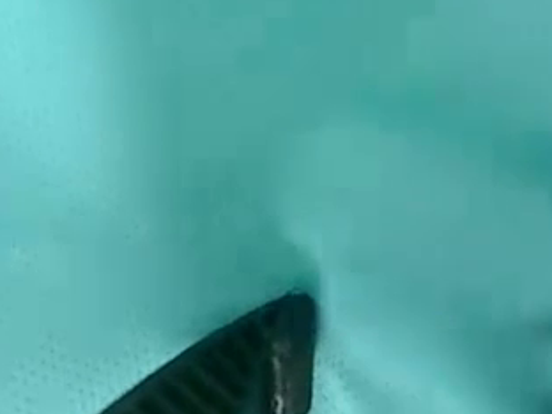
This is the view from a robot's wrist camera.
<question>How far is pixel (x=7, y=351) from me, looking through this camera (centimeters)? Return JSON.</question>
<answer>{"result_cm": 14.1}</answer>
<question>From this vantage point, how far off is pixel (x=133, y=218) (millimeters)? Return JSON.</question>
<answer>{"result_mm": 135}</answer>
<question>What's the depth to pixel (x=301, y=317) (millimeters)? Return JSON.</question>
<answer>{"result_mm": 124}</answer>
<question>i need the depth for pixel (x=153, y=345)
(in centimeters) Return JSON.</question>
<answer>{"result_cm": 13.7}</answer>
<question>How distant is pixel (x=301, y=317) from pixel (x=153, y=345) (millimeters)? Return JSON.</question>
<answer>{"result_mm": 28}</answer>
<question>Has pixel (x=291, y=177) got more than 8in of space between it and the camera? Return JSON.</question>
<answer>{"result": false}</answer>
